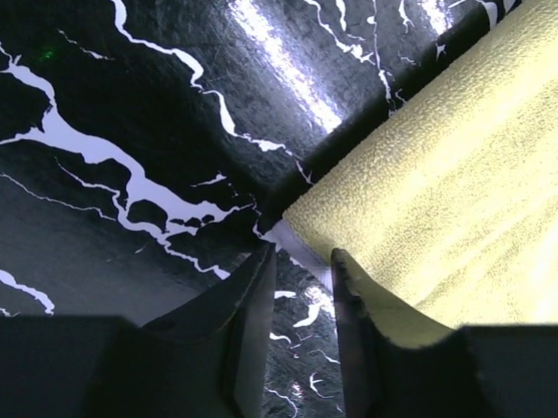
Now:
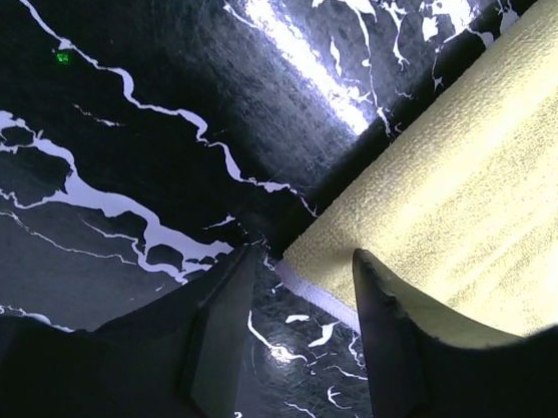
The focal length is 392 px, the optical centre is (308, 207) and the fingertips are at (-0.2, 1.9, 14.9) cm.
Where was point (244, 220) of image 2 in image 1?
[235, 180]
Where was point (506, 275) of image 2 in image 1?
[495, 263]
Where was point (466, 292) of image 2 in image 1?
[456, 277]
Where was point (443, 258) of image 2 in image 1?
[439, 236]
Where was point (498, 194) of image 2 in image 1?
[497, 175]
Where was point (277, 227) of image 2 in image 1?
[270, 191]
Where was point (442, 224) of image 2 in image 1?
[441, 199]
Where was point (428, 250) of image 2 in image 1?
[425, 225]
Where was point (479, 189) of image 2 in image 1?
[480, 167]
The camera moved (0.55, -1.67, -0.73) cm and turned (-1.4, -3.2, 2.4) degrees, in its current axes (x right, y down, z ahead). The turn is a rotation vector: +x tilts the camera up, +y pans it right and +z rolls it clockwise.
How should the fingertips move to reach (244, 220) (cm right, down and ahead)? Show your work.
In image 1: (235, 180)
Lens distortion: small
Corrected for the turn = (235, 180) rotated by (1.4, 3.2, -2.4) degrees = (256, 173)
Parallax in y = 173 - 220 = -47 px
Pixels from centre = 173 - 207 = -34 px
Depth = (focal length × move down - pixels from centre × move ahead) / parallax = (392 × (-1.67) - (-34) × (-0.73)) / (-47) = (-654.64 - 24.82) / (-47) = -679.46 / (-47) = 14.5 cm
Right of the camera = (x - centre x) × depth / focal length = (244 - 308) × 14.5 / 392 = -2.4 cm
Down from the camera = (y - centre y) × depth / focal length = (220 - 207) × 14.5 / 392 = 0.5 cm
Offset = (right, down, depth) - fingertips = (-2.4, 0.5, 14.5) - (-0.2, 1.9, 14.9) = (-2.2, -1.4, -0.4) cm
Is that point where the fingertips would close? maybe
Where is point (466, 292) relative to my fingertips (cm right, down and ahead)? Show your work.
In image 1: (456, 277)
Lens distortion: small
Corrected for the turn = (456, 277) rotated by (1.4, 3.2, -2.4) degrees = (484, 262)
Parallax in y = 262 - 292 = -30 px
Pixels from centre = 262 - 207 = 55 px
Depth = (focal length × move down - pixels from centre × move ahead) / parallax = (392 × (-1.67) - 55 × (-0.73)) / (-30) = (-654.64 - (-40.15)) / (-30) = -614.49 / (-30) = 20.5 cm
Right of the camera = (x - centre x) × depth / focal length = (466 - 308) × 20.5 / 392 = 8.3 cm
Down from the camera = (y - centre y) × depth / focal length = (292 - 207) × 20.5 / 392 = 4.4 cm
Offset = (right, down, depth) - fingertips = (8.3, 4.4, 20.5) - (-0.2, 1.9, 14.9) = (8.5, 2.5, 5.6) cm
Is that point where the fingertips would close? no
